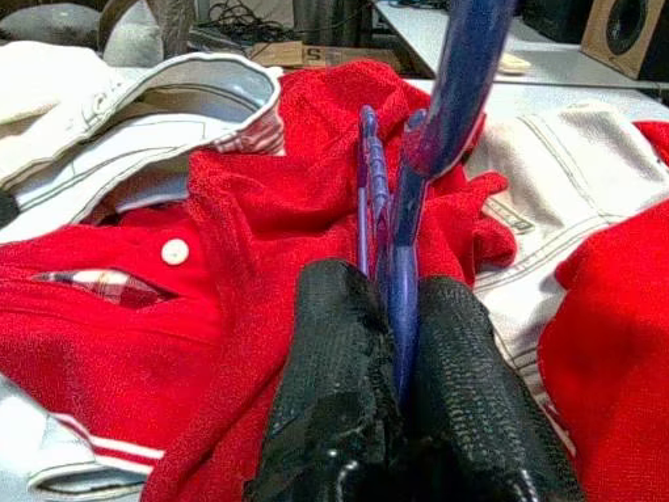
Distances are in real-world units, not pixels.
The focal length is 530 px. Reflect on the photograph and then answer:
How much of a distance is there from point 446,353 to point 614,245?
0.639 feet

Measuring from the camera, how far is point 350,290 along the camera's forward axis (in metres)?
0.076

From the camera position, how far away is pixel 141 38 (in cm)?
125.4

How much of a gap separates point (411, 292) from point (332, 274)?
1.2 cm

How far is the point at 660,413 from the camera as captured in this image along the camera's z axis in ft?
0.529

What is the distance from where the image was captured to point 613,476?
16.2 cm

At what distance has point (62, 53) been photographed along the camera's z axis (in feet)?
1.124

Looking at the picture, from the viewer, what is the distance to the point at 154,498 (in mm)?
161

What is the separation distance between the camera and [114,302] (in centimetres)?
21.5

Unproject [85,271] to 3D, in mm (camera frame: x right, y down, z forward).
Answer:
(-101, 9, 218)

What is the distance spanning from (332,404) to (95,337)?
164mm

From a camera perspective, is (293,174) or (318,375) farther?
(293,174)

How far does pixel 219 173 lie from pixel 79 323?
87mm

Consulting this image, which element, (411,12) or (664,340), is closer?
(664,340)

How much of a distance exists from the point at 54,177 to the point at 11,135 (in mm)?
45

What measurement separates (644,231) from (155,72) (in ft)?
0.869

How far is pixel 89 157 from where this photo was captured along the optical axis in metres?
0.295

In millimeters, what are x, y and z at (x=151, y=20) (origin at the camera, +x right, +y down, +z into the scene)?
(-472, -595, 1372)

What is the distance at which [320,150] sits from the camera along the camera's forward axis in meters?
0.318

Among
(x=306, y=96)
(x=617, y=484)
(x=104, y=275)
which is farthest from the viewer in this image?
(x=306, y=96)

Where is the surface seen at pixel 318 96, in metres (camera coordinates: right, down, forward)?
(-0.012, -0.108, 0.372)

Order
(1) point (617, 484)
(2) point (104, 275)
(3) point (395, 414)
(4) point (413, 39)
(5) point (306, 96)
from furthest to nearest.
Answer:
(4) point (413, 39) > (5) point (306, 96) > (2) point (104, 275) > (1) point (617, 484) > (3) point (395, 414)

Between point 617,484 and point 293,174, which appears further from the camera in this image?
point 293,174
